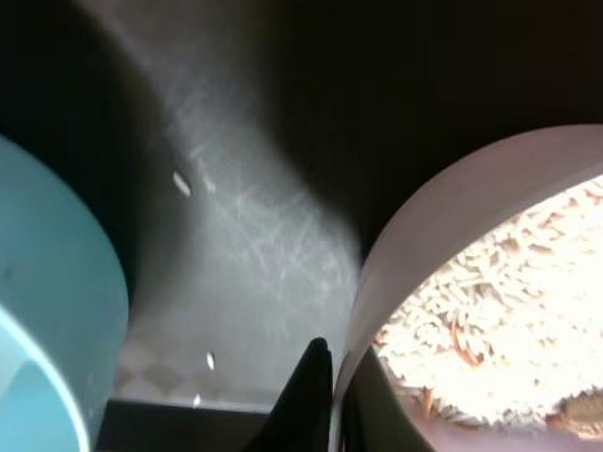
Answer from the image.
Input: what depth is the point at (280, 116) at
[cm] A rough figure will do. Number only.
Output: 10
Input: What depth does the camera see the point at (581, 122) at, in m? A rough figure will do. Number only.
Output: 0.09
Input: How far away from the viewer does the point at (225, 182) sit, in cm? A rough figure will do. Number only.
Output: 11
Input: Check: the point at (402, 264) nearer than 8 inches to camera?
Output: Yes
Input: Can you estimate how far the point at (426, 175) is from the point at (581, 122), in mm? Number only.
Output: 39
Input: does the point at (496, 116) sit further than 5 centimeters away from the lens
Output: Yes
